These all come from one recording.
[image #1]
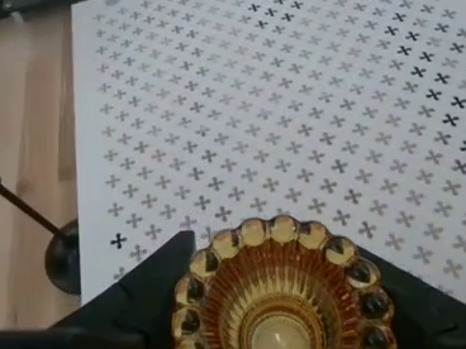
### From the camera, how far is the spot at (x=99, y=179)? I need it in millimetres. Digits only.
191

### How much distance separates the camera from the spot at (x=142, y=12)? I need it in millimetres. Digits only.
249

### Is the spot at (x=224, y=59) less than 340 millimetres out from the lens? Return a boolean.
true

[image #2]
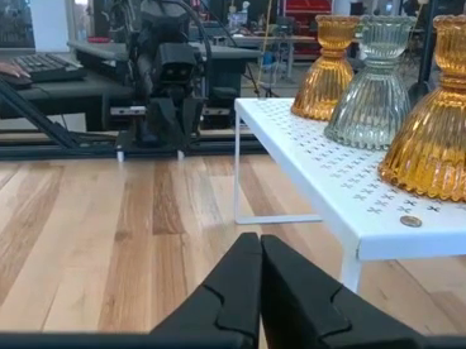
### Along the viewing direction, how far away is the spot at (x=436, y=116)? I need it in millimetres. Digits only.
226

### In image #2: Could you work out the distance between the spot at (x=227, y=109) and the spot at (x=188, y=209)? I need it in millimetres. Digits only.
160

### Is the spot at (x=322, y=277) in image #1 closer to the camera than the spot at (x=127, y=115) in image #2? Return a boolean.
true

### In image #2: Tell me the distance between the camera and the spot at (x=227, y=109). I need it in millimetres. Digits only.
605

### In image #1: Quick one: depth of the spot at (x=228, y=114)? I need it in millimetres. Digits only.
200

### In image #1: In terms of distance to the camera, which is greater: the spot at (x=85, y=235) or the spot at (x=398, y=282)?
spot at (x=85, y=235)

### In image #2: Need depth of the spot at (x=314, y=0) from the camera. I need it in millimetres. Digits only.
4645

